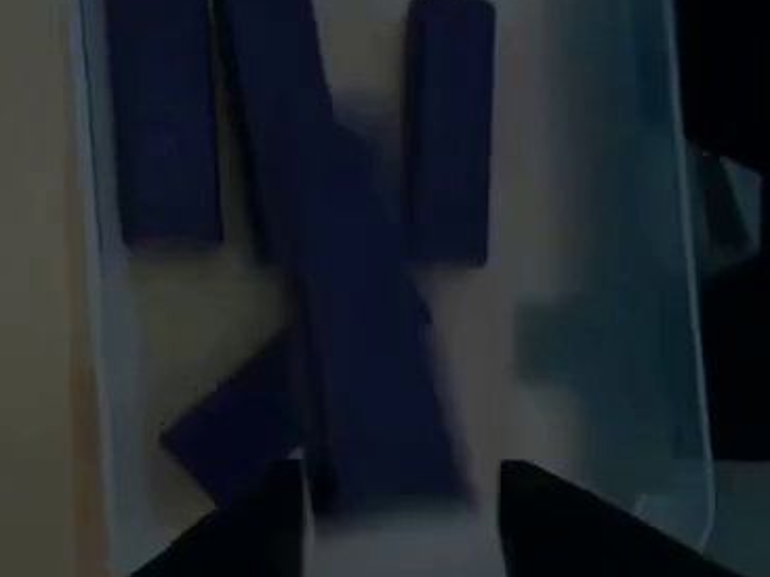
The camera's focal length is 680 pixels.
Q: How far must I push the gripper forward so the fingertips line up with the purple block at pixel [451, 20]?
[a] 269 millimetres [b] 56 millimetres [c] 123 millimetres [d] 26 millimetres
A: c
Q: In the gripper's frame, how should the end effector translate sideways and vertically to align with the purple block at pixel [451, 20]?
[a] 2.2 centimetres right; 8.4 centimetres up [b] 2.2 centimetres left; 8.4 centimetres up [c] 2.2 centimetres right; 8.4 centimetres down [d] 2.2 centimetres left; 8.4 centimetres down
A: a
